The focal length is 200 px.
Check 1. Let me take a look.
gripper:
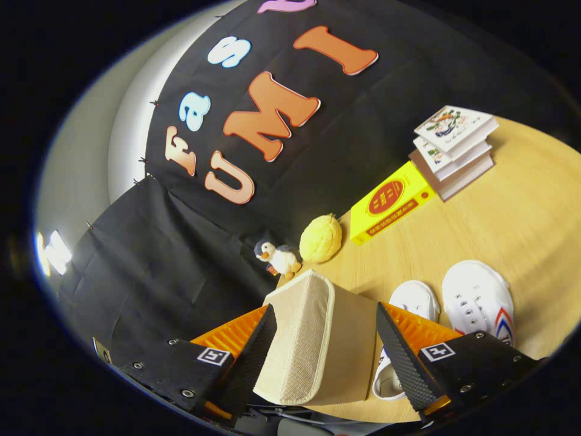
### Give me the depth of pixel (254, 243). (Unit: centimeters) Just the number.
133.5

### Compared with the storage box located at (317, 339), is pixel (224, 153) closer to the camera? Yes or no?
No.

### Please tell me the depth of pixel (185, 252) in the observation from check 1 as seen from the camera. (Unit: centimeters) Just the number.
115.3

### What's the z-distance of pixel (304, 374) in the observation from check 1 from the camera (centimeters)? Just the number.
17.0

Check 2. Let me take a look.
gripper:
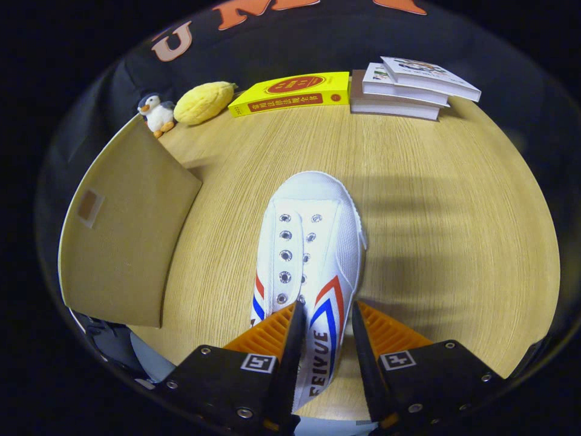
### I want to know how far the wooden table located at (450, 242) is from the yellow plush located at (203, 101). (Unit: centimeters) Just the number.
60.4

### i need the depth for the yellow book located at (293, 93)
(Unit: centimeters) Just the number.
33.6

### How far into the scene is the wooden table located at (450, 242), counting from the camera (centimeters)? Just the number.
14.6

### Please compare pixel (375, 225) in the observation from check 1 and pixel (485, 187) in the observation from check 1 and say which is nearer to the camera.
pixel (485, 187) in the observation from check 1

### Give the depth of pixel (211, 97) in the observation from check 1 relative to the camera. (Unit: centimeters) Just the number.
71.2

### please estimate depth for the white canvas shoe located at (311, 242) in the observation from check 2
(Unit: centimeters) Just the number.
14.9

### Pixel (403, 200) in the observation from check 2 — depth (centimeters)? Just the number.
18.7

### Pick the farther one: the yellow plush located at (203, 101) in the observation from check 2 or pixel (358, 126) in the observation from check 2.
yellow plush located at (203, 101) in the observation from check 2

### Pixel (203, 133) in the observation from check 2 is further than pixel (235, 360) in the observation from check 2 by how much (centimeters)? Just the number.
36.2

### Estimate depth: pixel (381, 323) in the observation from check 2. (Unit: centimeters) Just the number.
9.5

